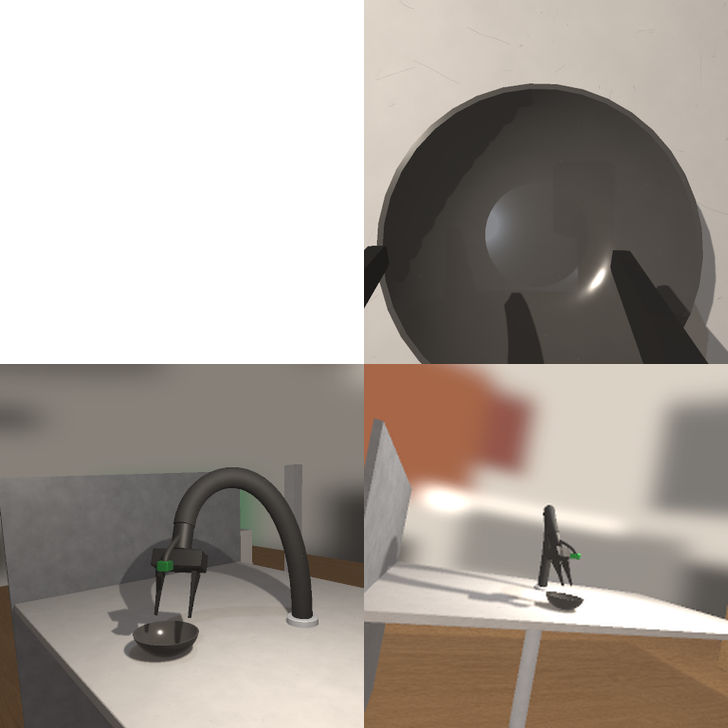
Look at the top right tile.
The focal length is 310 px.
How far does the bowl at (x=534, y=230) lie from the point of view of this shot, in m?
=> 0.203 metres
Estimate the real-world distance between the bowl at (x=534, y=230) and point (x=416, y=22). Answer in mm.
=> 170 millimetres
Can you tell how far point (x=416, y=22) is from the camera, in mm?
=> 215 millimetres
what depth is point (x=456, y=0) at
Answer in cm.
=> 21.9 centimetres
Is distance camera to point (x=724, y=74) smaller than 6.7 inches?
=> nope
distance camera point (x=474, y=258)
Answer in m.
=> 0.197 metres
